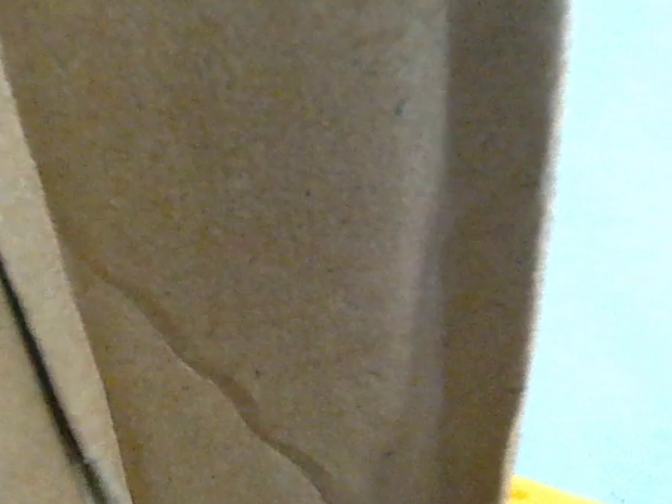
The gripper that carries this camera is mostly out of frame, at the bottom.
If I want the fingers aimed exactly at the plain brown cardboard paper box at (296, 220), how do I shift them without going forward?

0.0 inches left; 2.0 inches up

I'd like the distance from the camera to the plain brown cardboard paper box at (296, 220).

2.3 inches

